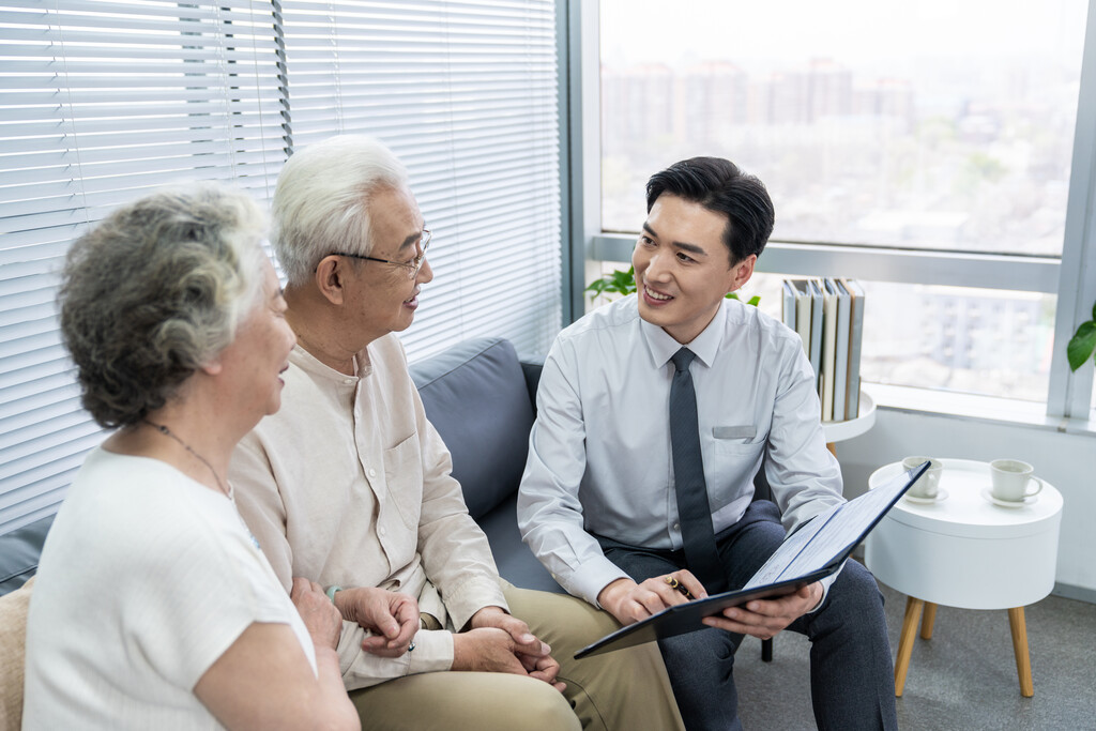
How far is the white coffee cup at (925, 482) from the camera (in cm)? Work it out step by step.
Endpoints: (922, 456), (922, 499)
Actual span ≈ 10.5 cm
Apparent span = 499 - 456 = 43 px
Focal length ≈ 910 px
Distance = focal length * actual span / apparent span = 910 * 10.5 / 43 = 222.2 cm
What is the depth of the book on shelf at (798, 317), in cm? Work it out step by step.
Endpoints: (807, 279), (807, 355)
Actual span ≈ 22.0 cm
Apparent span = 355 - 279 = 76 px
Distance = focal length * actual span / apparent span = 910 * 22.0 / 76 = 263.4 cm
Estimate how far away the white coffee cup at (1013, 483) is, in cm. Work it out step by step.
Endpoints: (991, 482), (1042, 483)
Actual span ≈ 12.4 cm
Apparent span = sqrt((1042 - 991)^2 + (483 - 482)^2) = 51 px
Distance = focal length * actual span / apparent span = 910 * 12.4 / 51 = 221.3 cm
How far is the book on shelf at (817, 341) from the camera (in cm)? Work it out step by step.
Endpoints: (816, 279), (816, 390)
Actual span ≈ 32.1 cm
Apparent span = 390 - 279 = 111 px
Distance = focal length * actual span / apparent span = 910 * 32.1 / 111 = 263.2 cm
